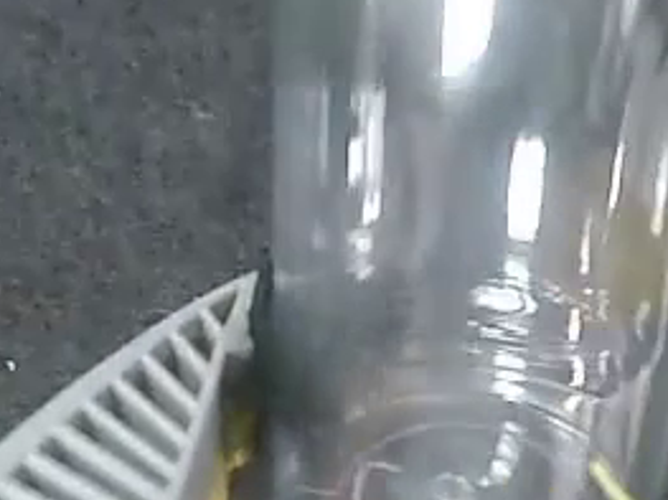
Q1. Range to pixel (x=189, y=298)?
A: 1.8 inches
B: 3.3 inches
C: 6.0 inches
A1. C

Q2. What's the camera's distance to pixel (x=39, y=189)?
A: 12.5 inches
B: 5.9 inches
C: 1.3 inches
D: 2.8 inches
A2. B

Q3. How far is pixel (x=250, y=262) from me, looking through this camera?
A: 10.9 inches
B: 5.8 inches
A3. B

